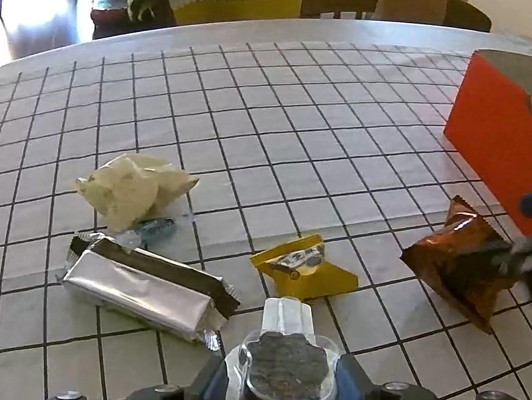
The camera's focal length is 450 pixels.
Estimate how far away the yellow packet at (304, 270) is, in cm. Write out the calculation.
Actual size ≈ 4.4 cm
Opposite edges: (294, 240), (314, 299)
Size in the image = √((314 - 294)² + (299 - 240)²) = 62 px
Depth = focal length · actual size / size in the image = 450 · 4.4 / 62 = 31.9 cm
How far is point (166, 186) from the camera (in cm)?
32.4
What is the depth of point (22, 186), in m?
0.345
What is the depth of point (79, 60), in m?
0.496
